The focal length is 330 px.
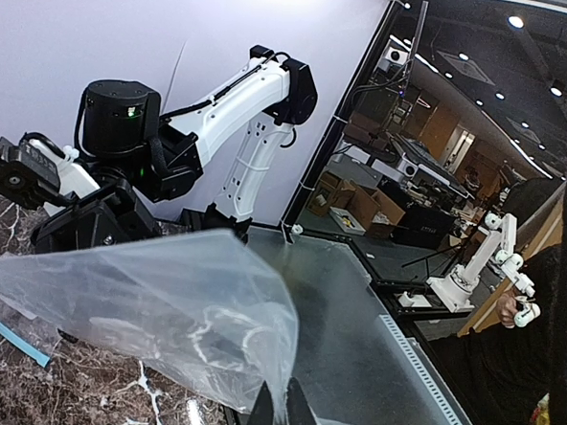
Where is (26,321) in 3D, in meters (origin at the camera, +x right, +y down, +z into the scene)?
(-0.371, 0.156, 0.355)

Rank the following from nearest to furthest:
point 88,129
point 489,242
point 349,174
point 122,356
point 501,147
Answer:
point 88,129
point 122,356
point 489,242
point 349,174
point 501,147

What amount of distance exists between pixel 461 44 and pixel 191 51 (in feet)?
14.965

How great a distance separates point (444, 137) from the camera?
4612 mm

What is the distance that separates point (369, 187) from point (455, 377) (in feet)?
10.375

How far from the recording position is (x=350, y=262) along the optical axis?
96.3 centimetres

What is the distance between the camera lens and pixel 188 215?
31.51 inches

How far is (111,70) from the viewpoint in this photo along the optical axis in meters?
0.577

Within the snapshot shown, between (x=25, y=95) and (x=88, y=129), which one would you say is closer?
(x=88, y=129)

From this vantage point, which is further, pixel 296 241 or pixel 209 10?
pixel 296 241

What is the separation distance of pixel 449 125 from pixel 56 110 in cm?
518.6

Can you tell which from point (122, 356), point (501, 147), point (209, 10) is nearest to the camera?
point (122, 356)

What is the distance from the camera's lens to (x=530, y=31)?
2388 millimetres

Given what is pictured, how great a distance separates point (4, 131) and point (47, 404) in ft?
1.982

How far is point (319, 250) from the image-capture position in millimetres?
945

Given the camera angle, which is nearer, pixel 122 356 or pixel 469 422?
pixel 122 356

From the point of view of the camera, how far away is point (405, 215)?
3438 mm

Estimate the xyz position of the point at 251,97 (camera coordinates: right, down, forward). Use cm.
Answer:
(-4.1, -14.8, 40.4)

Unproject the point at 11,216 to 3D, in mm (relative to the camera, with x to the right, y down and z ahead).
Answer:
(-542, 6, 497)

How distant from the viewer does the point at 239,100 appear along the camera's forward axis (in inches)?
15.61

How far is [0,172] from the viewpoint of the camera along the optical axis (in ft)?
0.491

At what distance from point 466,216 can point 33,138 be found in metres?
4.922

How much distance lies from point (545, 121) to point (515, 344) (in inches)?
168.27
